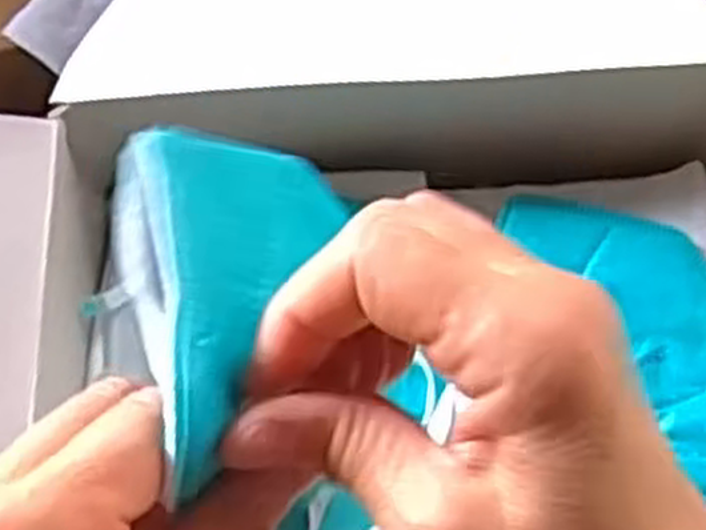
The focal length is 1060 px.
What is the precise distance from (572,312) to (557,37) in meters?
0.22

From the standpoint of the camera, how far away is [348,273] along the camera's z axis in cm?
23.4

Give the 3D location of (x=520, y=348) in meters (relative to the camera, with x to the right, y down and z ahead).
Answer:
(0.035, 0.017, 0.219)

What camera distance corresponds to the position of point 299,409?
248 mm

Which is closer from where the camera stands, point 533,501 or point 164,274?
point 533,501

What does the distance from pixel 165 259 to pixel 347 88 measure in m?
0.17

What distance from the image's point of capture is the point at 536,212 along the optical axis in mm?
412

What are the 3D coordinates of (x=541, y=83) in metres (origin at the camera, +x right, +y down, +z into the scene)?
(0.073, -0.070, 0.400)

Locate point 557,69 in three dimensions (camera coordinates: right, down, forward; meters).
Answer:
(0.078, -0.075, 0.396)

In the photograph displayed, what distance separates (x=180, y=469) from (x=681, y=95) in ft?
0.81

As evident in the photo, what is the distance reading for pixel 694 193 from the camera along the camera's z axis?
41.9cm

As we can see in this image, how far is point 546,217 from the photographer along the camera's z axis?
0.41 m

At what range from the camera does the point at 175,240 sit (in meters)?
0.25

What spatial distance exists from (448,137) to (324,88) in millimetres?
55

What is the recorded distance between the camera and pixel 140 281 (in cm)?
25.3

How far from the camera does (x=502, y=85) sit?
40.3 cm

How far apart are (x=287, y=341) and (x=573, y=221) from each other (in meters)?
0.19

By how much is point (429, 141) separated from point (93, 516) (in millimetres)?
232

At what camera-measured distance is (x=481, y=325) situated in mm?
222
